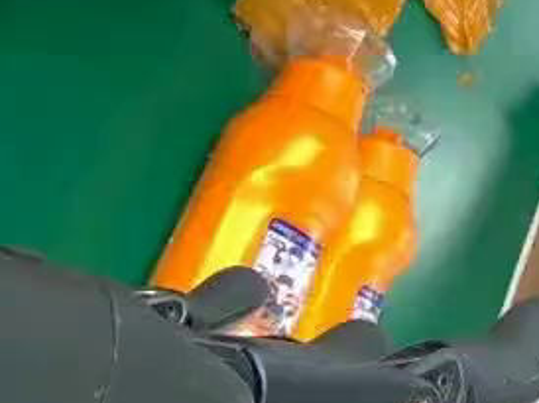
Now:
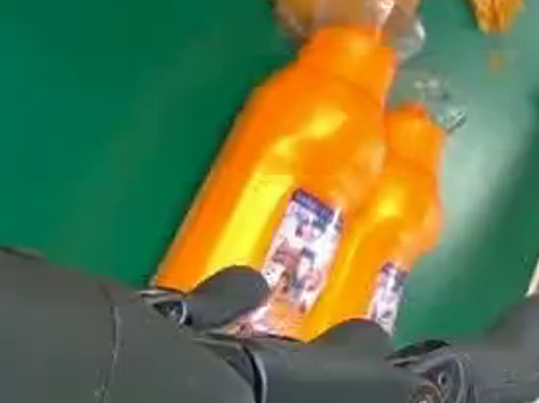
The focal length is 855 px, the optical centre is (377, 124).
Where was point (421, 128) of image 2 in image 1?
[394, 152]
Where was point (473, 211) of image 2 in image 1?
[447, 228]
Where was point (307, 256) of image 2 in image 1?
[285, 282]
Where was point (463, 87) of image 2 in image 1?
[434, 110]
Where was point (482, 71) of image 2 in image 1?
[453, 93]
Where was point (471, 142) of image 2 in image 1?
[444, 163]
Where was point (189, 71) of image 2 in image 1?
[166, 104]
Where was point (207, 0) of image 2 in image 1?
[182, 34]
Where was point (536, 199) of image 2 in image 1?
[509, 214]
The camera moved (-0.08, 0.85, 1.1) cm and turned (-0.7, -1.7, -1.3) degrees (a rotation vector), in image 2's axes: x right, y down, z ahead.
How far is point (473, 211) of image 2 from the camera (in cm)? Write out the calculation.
Match in image 1: (447, 228)
Lens distortion: small
Corrected for the turn = (447, 228) rotated by (0.7, 1.7, 1.3) degrees = (470, 220)
Shift in y = 220 - 211 = 9 px, too small to triangulate
Depth by eye ~ 66.9 cm
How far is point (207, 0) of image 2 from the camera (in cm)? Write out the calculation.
Match in image 1: (182, 34)
Lens distortion: small
Corrected for the turn = (182, 34) rotated by (0.7, 1.7, 1.3) degrees = (210, 20)
Shift in y = 20 - 0 = 20 px
Pixels from centre = 20 - 124 = -104 px
Depth = (focal length * move down - pixels from centre * move ahead) / shift = (855 * 0.85 - (-104) * 1.1) / 20 = (726.75 - (-114.4)) / 20 = 841.15 / 20 = 42.1 cm
